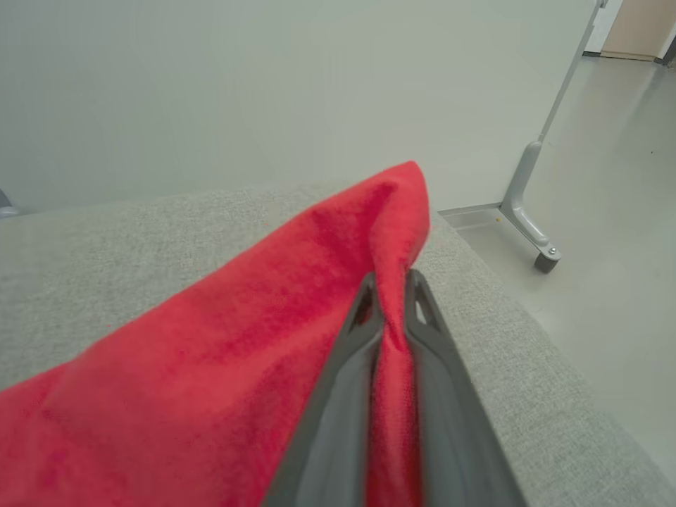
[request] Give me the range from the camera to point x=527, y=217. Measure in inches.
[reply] About 30.2 in from the camera.
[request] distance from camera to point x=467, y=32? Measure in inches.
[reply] Point x=467, y=32 sits about 20.0 in away.
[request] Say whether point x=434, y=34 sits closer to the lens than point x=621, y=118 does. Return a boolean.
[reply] true
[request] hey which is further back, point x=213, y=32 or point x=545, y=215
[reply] The more distant is point x=545, y=215.
